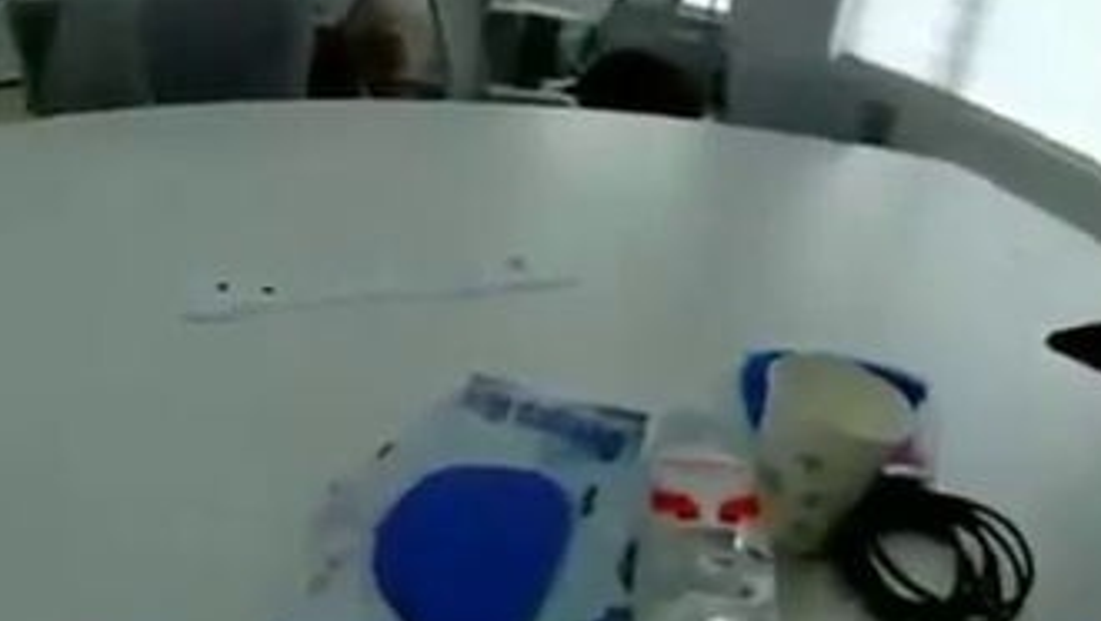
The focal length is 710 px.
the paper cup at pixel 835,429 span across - 63 mm
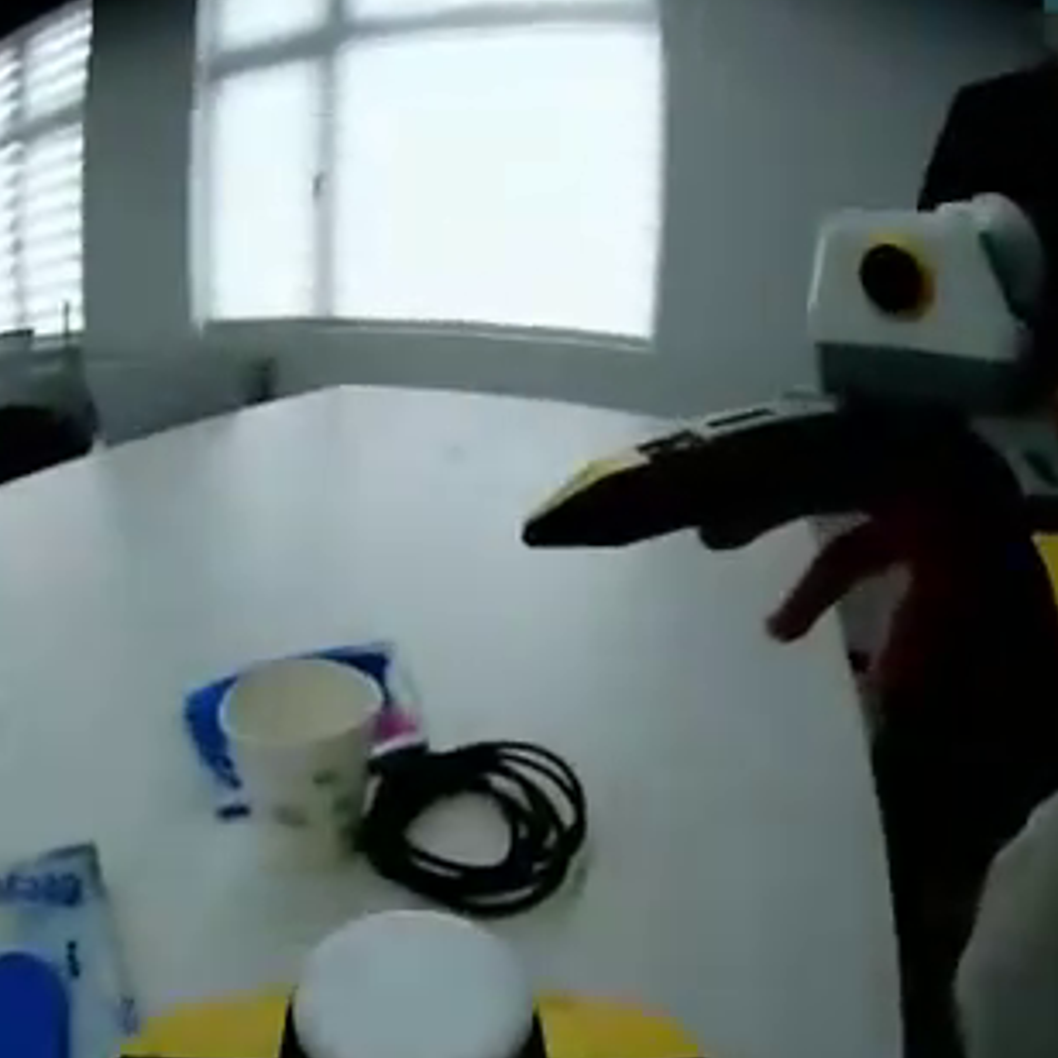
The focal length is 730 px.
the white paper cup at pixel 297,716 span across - 64 mm
